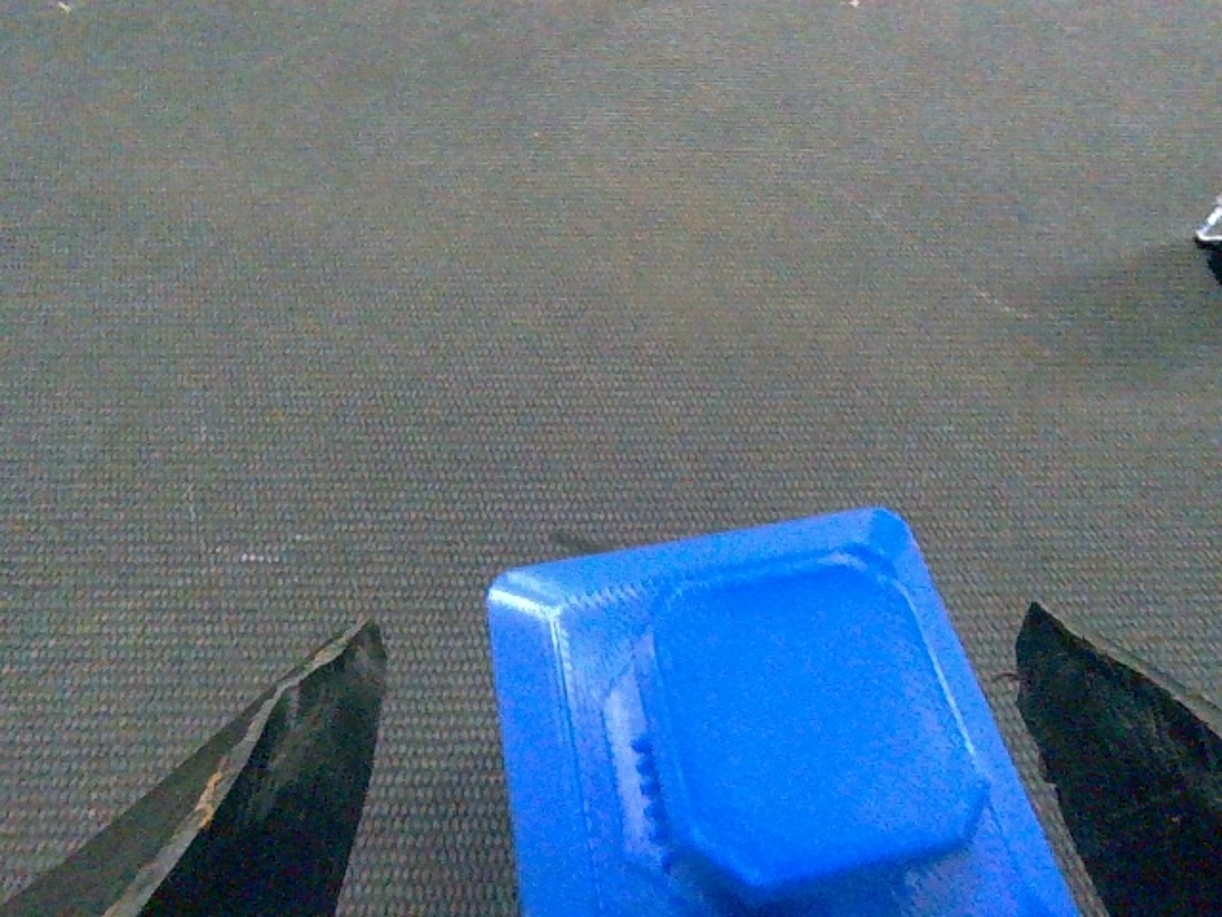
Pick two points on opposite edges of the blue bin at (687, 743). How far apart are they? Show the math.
Physical size: about 4.6 cm
Endpoints: (507, 765), (987, 709)
Size in pixels = sqrt((987 - 507)^2 + (765 - 709)^2) = 483 px
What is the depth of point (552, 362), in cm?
18.6
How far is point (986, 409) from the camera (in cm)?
18.2
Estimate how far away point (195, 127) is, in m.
0.235
